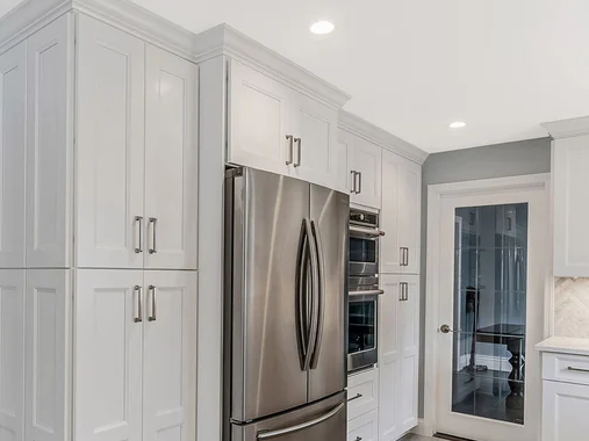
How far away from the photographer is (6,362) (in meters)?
2.10

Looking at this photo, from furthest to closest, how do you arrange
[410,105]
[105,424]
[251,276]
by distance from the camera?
1. [410,105]
2. [251,276]
3. [105,424]

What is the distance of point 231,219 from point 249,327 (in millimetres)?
498

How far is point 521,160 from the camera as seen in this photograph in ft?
14.6

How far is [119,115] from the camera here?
2102 millimetres

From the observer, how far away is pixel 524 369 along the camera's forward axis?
4336mm

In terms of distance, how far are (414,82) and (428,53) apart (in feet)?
1.31

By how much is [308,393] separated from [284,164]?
122 centimetres

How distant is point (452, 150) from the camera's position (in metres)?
4.77

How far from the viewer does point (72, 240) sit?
189 centimetres

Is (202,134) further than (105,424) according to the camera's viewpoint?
Yes

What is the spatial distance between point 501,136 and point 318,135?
190 cm

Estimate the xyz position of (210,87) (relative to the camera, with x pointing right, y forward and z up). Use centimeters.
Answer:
(-42, 246, 61)

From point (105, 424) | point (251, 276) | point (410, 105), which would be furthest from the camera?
point (410, 105)

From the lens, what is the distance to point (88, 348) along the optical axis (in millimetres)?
1895

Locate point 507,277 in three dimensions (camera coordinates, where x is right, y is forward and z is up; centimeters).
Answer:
(170, 445, -51)

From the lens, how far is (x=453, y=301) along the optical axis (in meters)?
4.64

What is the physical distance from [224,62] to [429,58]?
1.10 meters

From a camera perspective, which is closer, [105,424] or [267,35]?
[105,424]

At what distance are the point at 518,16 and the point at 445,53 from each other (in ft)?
1.40

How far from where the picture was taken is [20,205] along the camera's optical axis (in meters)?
2.11

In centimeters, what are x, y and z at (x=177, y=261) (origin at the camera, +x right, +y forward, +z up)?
(-56, 230, -20)
